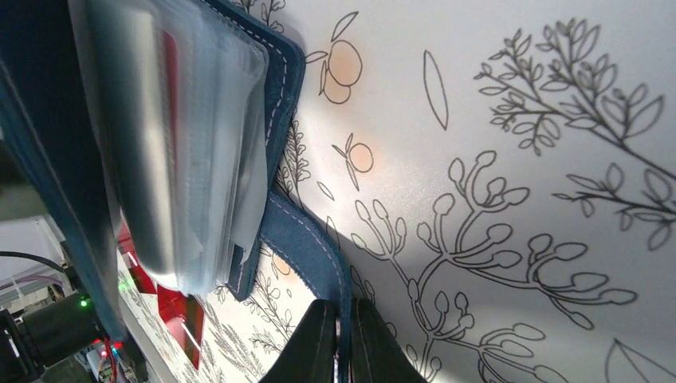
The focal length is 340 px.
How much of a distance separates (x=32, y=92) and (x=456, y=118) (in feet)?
0.256

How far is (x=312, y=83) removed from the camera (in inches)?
3.16

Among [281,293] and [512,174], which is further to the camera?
[281,293]

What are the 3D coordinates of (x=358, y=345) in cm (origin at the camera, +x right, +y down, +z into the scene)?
(0.4, 3.1, 7.1)

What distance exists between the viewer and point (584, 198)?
0.170 feet

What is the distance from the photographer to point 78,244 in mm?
81

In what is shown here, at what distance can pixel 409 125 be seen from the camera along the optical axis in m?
0.067

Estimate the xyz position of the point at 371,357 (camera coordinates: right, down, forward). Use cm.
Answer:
(0.6, 2.9, 6.1)

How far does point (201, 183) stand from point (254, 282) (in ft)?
0.183

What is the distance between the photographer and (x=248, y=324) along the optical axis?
0.152 m

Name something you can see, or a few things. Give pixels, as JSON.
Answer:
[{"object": "clear inner pockets", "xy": [183, 159]}]

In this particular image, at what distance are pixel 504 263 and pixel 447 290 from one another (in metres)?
0.015

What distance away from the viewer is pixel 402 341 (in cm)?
8.9

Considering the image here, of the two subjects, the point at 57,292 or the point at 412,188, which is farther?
the point at 57,292

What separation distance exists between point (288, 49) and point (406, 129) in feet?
0.113

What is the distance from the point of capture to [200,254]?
11.1cm

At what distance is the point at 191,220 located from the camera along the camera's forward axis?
101 mm

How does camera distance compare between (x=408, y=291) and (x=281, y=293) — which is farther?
(x=281, y=293)
